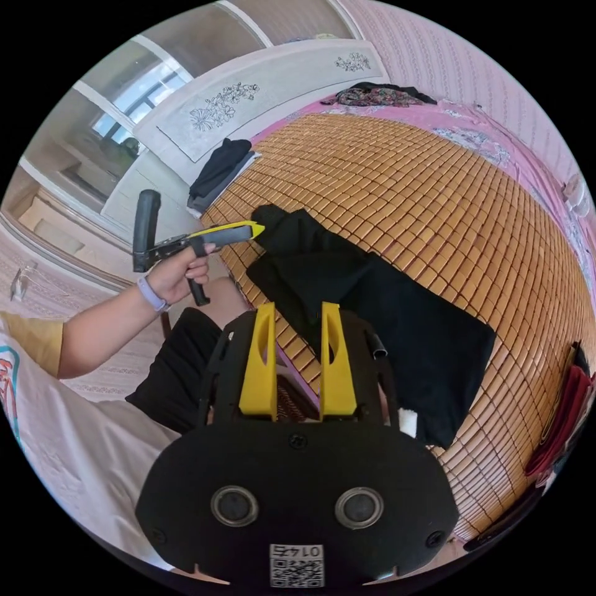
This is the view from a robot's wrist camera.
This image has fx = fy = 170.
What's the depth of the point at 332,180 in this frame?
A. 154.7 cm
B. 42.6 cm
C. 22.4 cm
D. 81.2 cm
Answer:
B. 42.6 cm
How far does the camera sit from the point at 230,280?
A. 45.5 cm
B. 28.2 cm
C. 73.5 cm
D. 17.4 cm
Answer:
A. 45.5 cm
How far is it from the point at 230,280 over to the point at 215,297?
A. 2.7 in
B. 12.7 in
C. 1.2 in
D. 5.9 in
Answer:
A. 2.7 in
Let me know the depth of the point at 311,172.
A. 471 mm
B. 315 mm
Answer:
A. 471 mm
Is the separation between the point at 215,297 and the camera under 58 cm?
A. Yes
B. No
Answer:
A. Yes
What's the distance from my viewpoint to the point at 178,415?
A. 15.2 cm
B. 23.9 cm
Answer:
B. 23.9 cm
